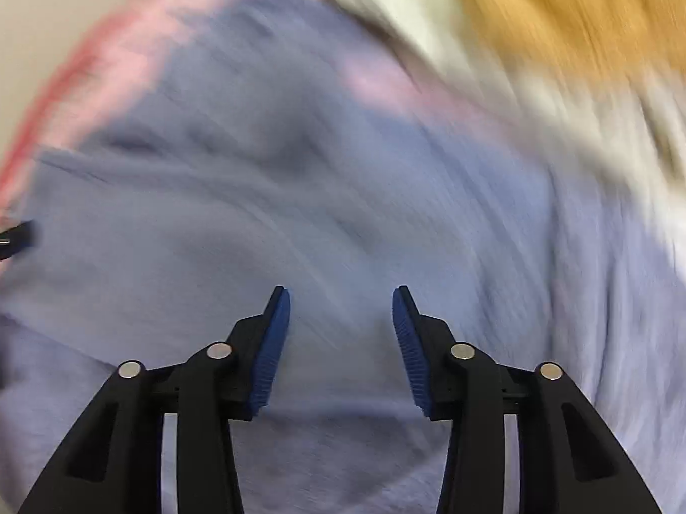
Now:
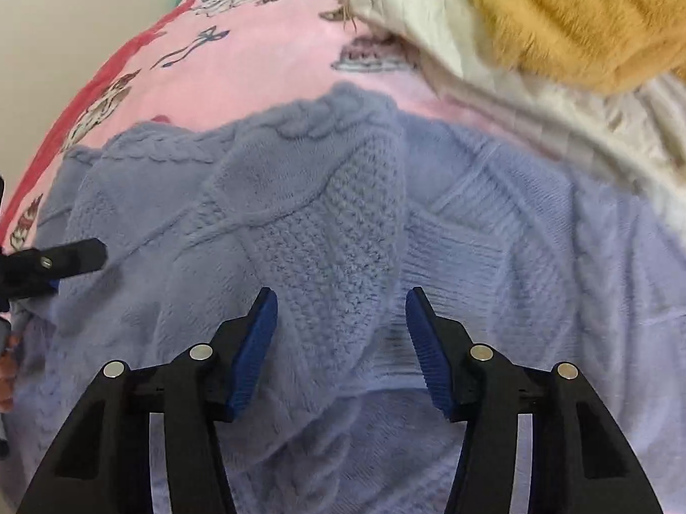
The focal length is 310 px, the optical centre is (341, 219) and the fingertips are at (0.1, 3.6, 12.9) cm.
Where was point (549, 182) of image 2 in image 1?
[528, 185]
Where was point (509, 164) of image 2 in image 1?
[488, 167]
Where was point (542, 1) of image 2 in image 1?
out of view
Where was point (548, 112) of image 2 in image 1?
[531, 107]
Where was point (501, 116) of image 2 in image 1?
[482, 109]
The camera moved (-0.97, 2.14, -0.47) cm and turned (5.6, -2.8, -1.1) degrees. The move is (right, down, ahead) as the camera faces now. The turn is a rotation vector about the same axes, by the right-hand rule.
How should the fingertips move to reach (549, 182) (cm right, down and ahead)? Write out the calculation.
Same point in image 1: (528, 185)
Lens distortion: significant, but it mostly cancels in the depth
Without the rotation = (528, 185) rotated by (-5.6, 2.8, 1.1) degrees = (549, 219)
Parallax in y = 219 − 182 = 37 px
Pixels from centre = 219 − 219 = 0 px
Depth = (focal length × move down − pixels from centre × move ahead) / parallax = (310 × 2.14 − 0 × (-0.47)) / 37 = (663.4 − 0) / 37 = 663.4 / 37 = 17.9 cm
Right of the camera ≈ 14.5 cm
Down from the camera ≈ -2.5 cm
Offset = (right, down, depth) − fingertips = (14.5, -2.5, 17.9) − (0.1, 3.6, 12.9) = (14.4, -6.1, 5.0) cm
Would closing now pinch that exact spot? no
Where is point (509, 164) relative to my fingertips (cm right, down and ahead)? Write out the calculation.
Same point in image 1: (488, 167)
Lens distortion: significant, but it mostly cancels in the depth
Without the rotation = (488, 167) rotated by (-5.6, 2.8, 1.1) degrees = (506, 200)
Parallax in y = 200 − 164 = 36 px
Pixels from centre = 200 − 219 = -19 px
Depth = (focal length × move down − pixels from centre × move ahead) / parallax = (310 × 2.14 − (-19) × (-0.47)) / 36 = (663.4 − 8.93) / 36 = 654.47 / 36 = 18.2 cm
Right of the camera ≈ 11.2 cm
Down from the camera ≈ -3.6 cm
Offset = (right, down, depth) − fingertips = (11.2, -3.6, 18.2) − (0.1, 3.6, 12.9) = (11.1, -7.2, 5.3) cm
Would closing now pinch that exact spot? no
